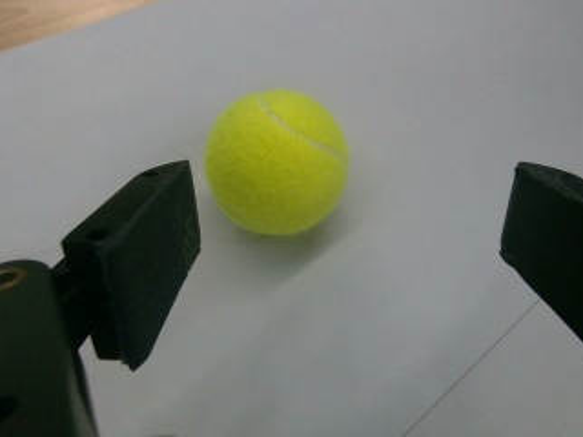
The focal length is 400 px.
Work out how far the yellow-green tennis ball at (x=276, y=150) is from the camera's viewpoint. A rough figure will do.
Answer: 16 centimeters
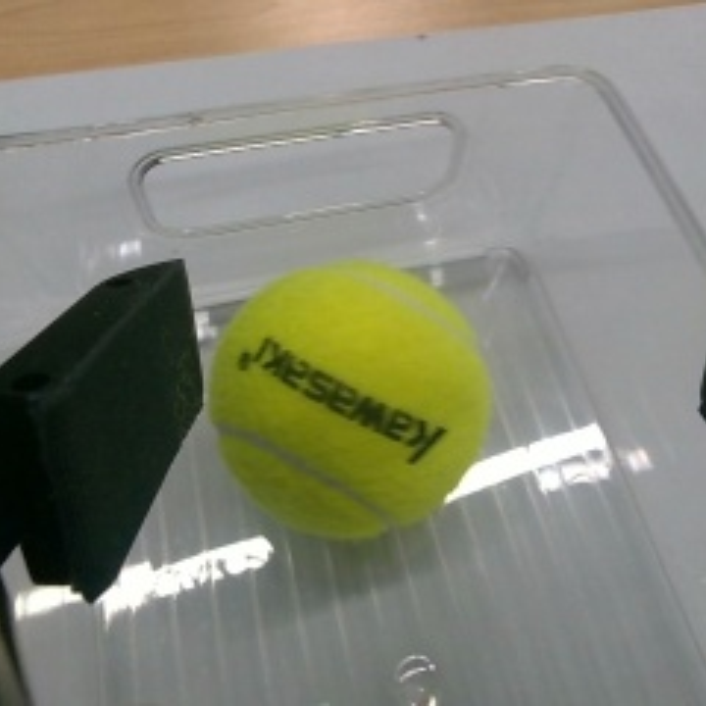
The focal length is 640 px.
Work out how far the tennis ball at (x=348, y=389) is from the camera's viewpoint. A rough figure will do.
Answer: 13 centimeters
